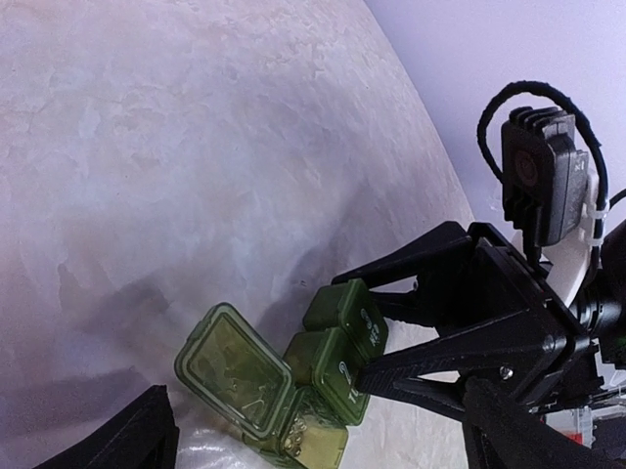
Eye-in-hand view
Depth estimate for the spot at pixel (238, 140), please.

About 0.163 m.

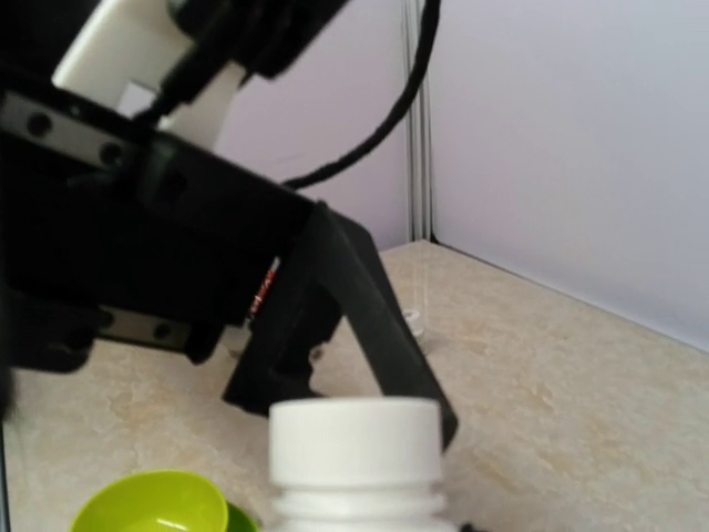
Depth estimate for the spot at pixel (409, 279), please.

About 0.844 m.

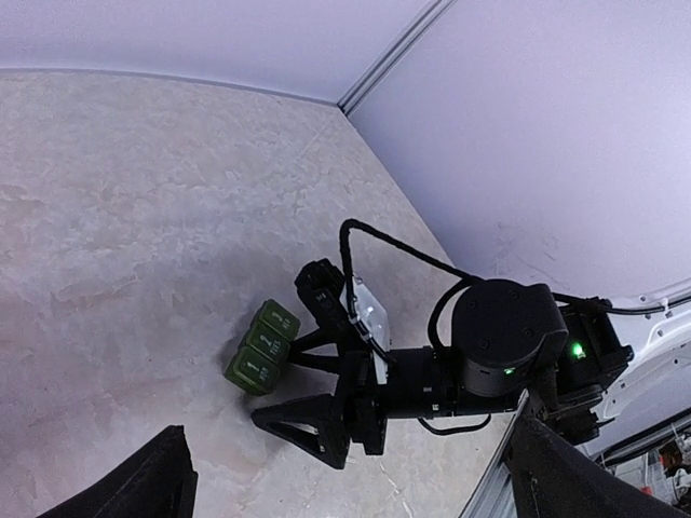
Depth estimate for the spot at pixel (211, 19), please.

About 0.469 m.

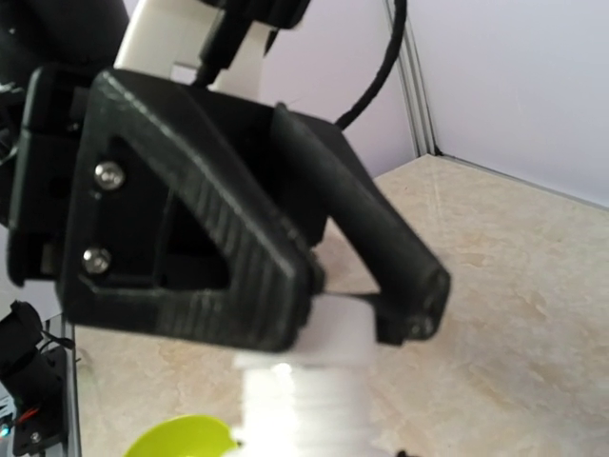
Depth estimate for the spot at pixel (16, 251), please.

About 0.123 m.

